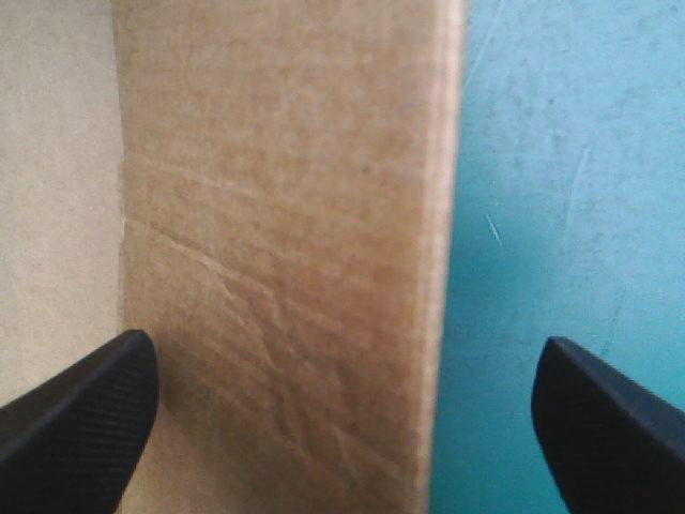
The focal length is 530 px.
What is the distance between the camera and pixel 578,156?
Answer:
0.162m
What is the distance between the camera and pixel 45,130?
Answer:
0.182m
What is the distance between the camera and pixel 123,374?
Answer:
0.104m
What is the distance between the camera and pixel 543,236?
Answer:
0.169m
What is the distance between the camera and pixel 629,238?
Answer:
0.165m
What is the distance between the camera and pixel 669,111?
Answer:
0.156m
